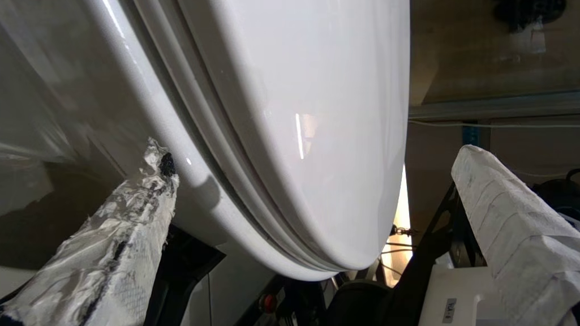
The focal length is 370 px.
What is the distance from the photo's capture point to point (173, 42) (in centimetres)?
14.0

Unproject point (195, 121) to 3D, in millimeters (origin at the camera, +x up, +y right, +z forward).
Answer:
(18, -41, 162)

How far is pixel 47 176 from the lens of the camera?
1.614ft

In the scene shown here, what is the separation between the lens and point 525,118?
3.985 feet

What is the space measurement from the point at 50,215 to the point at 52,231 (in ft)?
0.07

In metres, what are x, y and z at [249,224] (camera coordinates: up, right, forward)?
(-0.034, -0.023, 0.206)

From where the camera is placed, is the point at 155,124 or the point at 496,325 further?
the point at 496,325

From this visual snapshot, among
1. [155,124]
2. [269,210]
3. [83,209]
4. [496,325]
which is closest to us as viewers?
[155,124]

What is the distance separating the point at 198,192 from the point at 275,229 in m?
0.05

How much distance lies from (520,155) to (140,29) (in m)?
1.35

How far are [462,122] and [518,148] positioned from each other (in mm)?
191

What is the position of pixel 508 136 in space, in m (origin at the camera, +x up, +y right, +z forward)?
(0.087, 0.722, 1.238)

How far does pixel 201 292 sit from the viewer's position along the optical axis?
1.493 feet

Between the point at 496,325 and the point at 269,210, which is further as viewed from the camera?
the point at 496,325

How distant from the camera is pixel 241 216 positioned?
7.91 inches

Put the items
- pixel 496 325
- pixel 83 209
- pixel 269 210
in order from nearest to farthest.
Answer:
pixel 269 210
pixel 496 325
pixel 83 209

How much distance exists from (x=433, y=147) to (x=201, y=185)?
4.277ft

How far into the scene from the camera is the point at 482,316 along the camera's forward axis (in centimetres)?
36.4

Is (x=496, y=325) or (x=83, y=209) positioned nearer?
(x=496, y=325)

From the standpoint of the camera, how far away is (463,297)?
39.4cm

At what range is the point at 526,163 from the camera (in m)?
1.21

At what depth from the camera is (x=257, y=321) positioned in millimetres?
552

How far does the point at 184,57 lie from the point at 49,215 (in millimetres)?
461
